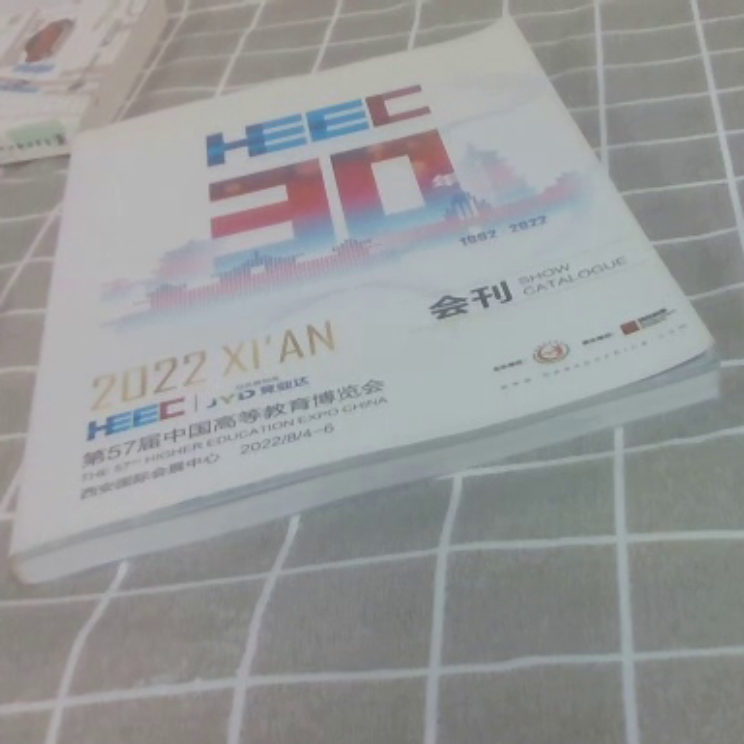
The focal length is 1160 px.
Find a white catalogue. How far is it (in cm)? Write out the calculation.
Pixel: (317, 271)
Edge pixels: (39, 368), (627, 205)
Size in pixels = sqrt((627 - 39)^2 + (368 - 205)^2) = 610 px
Actual size ≈ 20.1 cm
Depth = focal length * actual size / size in pixels = 1160 * 20.1 / 610 = 38.2 cm
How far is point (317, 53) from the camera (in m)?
0.572
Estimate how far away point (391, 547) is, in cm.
31.3
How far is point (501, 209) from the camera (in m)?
0.403
